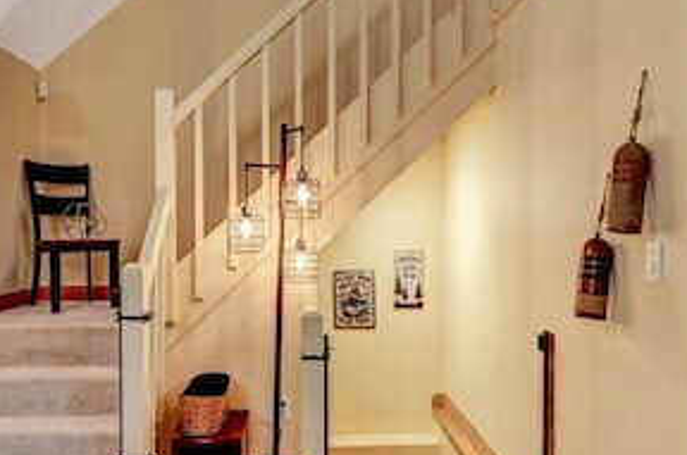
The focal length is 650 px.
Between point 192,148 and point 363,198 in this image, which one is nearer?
point 363,198

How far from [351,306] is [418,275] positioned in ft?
1.68

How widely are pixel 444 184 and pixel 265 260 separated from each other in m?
1.75

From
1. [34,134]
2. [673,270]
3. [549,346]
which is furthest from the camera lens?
[34,134]

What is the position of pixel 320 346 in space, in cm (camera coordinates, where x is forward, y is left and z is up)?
(254, 9, -46)

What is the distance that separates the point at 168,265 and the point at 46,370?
790mm

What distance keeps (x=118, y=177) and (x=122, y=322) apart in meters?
2.19

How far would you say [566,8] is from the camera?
2.48 metres

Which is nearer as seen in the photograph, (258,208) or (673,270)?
(673,270)

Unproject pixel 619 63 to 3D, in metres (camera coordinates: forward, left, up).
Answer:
(2.10, -0.88, 0.52)

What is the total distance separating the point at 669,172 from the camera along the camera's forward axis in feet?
5.95

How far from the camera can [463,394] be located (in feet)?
13.5

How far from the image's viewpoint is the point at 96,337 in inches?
131

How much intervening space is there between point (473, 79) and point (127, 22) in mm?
2479

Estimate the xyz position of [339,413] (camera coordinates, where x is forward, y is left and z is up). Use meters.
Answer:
(4.47, 0.03, -1.27)

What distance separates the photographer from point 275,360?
322 centimetres

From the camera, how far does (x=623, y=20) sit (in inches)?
81.3

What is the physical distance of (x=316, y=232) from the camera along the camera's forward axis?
129 inches

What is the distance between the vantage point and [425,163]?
183 inches

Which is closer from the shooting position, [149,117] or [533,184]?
[533,184]

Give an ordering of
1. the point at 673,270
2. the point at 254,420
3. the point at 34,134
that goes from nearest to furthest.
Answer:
the point at 673,270 → the point at 254,420 → the point at 34,134

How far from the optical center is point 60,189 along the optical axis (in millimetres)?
4421

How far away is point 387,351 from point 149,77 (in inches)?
98.7
